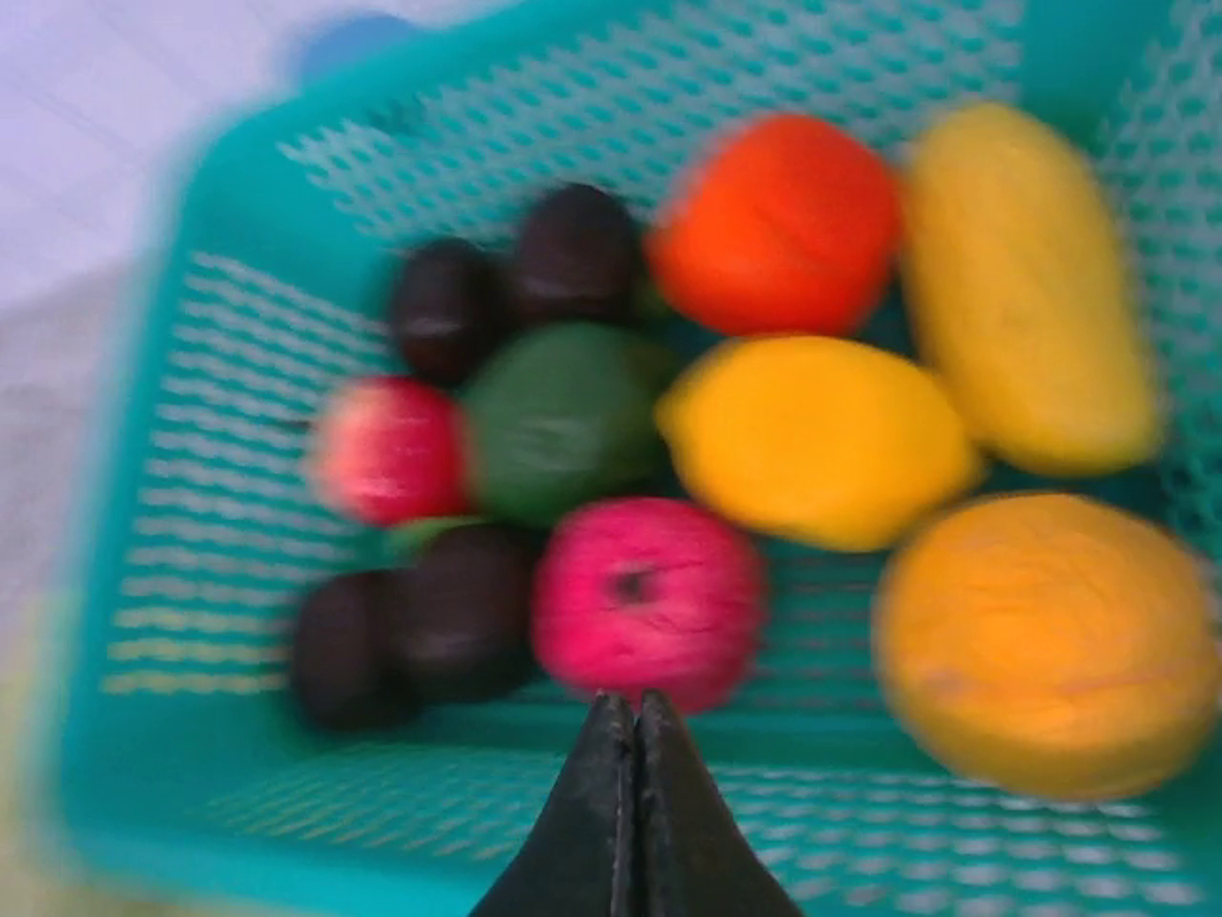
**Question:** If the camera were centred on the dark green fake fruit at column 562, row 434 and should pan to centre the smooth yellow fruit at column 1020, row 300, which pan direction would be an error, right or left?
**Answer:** left

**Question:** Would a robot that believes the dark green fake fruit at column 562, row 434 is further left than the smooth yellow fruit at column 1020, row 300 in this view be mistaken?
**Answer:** no

